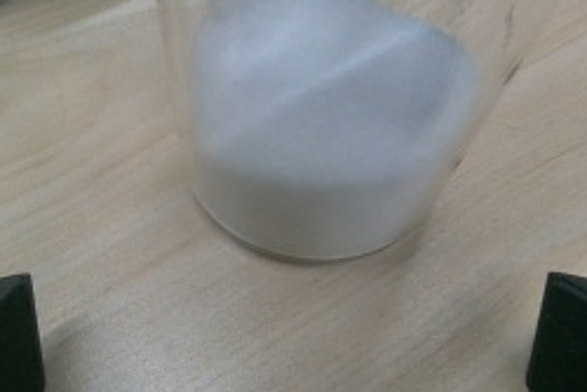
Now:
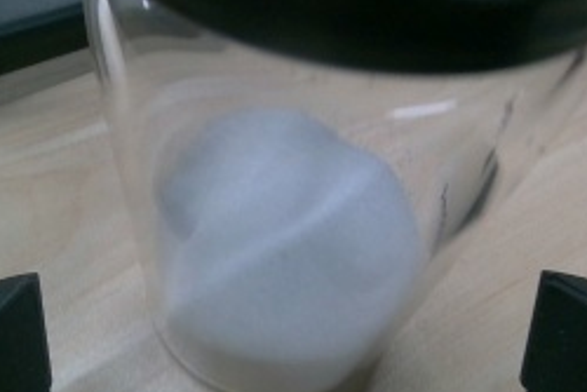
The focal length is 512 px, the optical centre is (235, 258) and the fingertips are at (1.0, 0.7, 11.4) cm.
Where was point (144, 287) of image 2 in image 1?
[180, 155]
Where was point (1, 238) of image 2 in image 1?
[26, 115]
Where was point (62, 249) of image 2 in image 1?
[90, 125]
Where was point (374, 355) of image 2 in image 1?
[421, 216]
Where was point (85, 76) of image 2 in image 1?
out of view
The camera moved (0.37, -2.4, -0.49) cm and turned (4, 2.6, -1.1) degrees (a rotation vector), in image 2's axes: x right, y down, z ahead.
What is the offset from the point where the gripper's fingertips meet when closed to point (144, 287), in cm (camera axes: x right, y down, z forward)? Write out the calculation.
Match in image 1: (180, 155)
Lens distortion: small
Without the rotation = (180, 155) rotated by (-4, -2.6, 1.1) degrees = (159, 190)
Disparity in y = 190 - 287 = -97 px
Pixels from centre = 190 - 258 = -68 px
Depth = (focal length × move down - pixels from centre × move ahead) / disparity = (512 × (-2.4) - (-68) × (-0.49)) / (-97) = (-1228.8 - 33.32) / (-97) = -1262.12 / (-97) = 13.0 cm
Right of the camera = (x - centre x) × depth / focal length = (144 - 235) × 13.0 / 512 = -2.3 cm
Down from the camera = (y - centre y) × depth / focal length = (287 - 258) × 13.0 / 512 = 0.7 cm
Offset = (right, down, depth) - fingertips = (-2.3, 0.7, 13.0) - (1.0, 0.7, 11.4) = (-3.3, 0.0, 1.6) cm
Between the fingers? no
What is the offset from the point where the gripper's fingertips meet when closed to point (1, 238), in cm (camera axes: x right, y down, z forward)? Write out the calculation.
Match in image 1: (26, 115)
Lens distortion: small
Without the rotation = (26, 115) rotated by (-4, -2.6, 1.1) degrees = (5, 146)
Disparity in y = 146 - 238 = -92 px
Pixels from centre = 146 - 258 = -112 px
Depth = (focal length × move down - pixels from centre × move ahead) / disparity = (512 × (-2.4) - (-112) × (-0.49)) / (-92) = (-1228.8 - 54.88) / (-92) = -1283.68 / (-92) = 14.0 cm
Right of the camera = (x - centre x) × depth / focal length = (1 - 235) × 14.0 / 512 = -6.4 cm
Down from the camera = (y - centre y) × depth / focal length = (238 - 258) × 14.0 / 512 = -0.5 cm
Offset = (right, down, depth) - fingertips = (-6.4, -0.5, 14.0) - (1.0, 0.7, 11.4) = (-7.4, -1.2, 2.6) cm
Between the fingers? no
